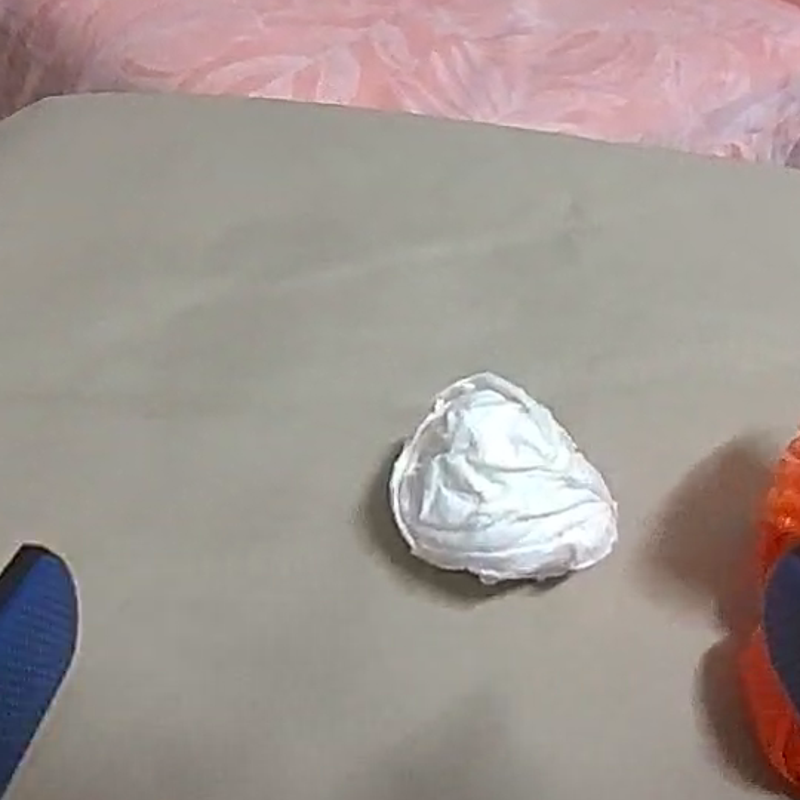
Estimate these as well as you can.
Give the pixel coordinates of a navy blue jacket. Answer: no navy blue jacket visible
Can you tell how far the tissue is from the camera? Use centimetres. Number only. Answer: 20.7
